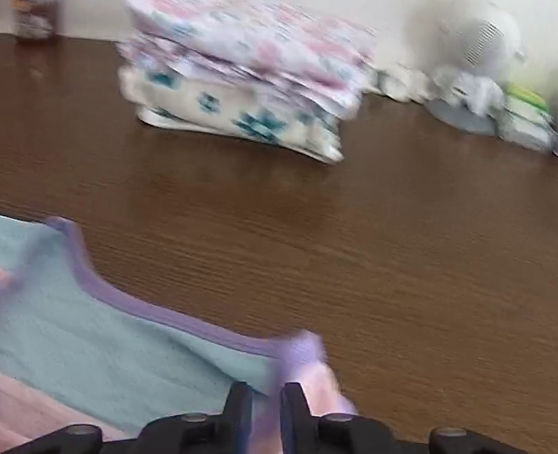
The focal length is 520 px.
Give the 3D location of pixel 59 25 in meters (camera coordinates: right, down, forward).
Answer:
(-0.283, -0.269, 0.601)

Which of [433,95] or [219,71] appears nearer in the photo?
[219,71]

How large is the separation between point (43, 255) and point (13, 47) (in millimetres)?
456

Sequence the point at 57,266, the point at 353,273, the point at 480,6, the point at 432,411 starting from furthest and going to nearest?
the point at 480,6
the point at 353,273
the point at 57,266
the point at 432,411

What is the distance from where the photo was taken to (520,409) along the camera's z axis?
0.219m

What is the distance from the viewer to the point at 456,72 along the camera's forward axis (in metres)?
0.505

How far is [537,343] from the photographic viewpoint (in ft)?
0.847

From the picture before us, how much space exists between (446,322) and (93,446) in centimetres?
21.7

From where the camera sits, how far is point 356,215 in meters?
0.337

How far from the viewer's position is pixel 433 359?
0.240m

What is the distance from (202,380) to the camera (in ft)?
0.689

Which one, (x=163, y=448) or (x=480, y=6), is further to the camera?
(x=480, y=6)

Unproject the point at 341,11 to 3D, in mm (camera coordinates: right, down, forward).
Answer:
(71, -244, 549)

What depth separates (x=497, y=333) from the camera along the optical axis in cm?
26.1

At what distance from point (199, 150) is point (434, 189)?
0.590 ft

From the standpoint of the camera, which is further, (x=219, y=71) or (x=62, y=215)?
(x=219, y=71)

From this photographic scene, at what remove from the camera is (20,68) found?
50.9 cm

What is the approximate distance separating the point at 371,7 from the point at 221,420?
529mm

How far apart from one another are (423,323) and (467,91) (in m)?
0.332

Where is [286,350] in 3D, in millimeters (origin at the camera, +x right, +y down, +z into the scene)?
(3, 54, 223)

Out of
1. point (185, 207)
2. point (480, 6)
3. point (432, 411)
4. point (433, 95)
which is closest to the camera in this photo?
point (432, 411)

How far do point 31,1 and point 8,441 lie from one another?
0.569m

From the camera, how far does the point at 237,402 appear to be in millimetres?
120
